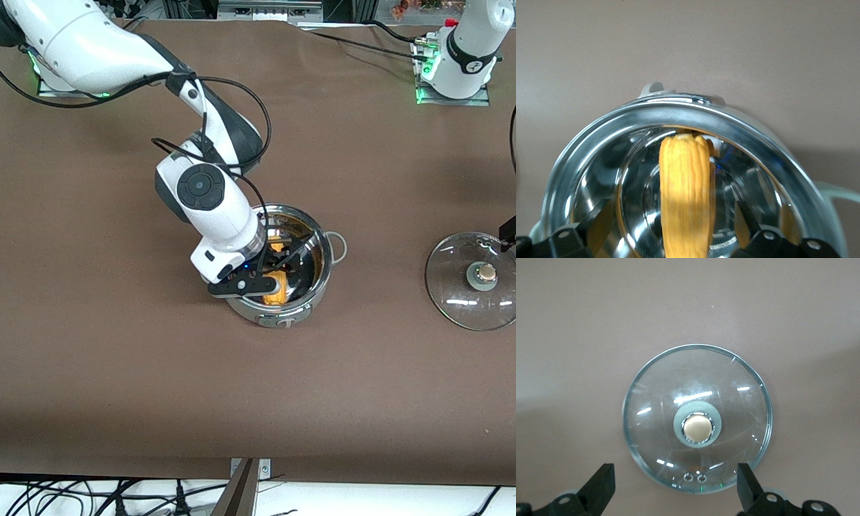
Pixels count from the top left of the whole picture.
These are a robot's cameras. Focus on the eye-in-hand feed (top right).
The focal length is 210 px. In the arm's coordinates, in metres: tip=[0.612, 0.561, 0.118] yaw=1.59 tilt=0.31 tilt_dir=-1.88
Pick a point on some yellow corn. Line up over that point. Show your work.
Yellow corn: pixel (685, 188)
Spot straight below the gripper: (676, 204)
Gap right in the picture ≈ 0.007 m
Gap up in the picture ≈ 0.014 m
Picture right, in the arm's axes = (cos(yaw), sin(yaw)) = (cos(1.59), sin(1.59)) = (-0.019, 1.000)
Picture up, in the arm's axes = (-sin(yaw), cos(yaw)) = (-1.000, -0.019)
Move = gap right × picture right + gap up × picture up = 0.007 × (-0.019, 1.000) + 0.014 × (-1.000, -0.019) = (-0.014, 0.007) m
Target = tip + move = (0.612, 0.561) + (-0.014, 0.007) = (0.598, 0.568) m
Distance to move = √((-0.014)² + 0.007²) = 0.016 m
Lined up to begin with (within 0.02 m)? 0.016 < 0.02, so yes
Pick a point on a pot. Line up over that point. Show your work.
Pot: pixel (677, 109)
Spot straight below the gripper: (676, 204)
Gap right in the picture ≈ 0.008 m
Gap up in the picture ≈ 0.074 m
Picture right, in the arm's axes = (cos(yaw), sin(yaw)) = (cos(1.59), sin(1.59)) = (-0.019, 1.000)
Picture up, in the arm's axes = (-sin(yaw), cos(yaw)) = (-1.000, -0.019)
Move = gap right × picture right + gap up × picture up = 0.008 × (-0.019, 1.000) + 0.074 × (-1.000, -0.019) = (-0.074, 0.007) m
Target = tip + move = (0.612, 0.561) + (-0.074, 0.007) = (0.538, 0.568) m
Distance to move = √((-0.074)² + 0.007²) = 0.074 m
Lined up to begin with (within 0.02 m)? 0.074 ≥ 0.02, so no
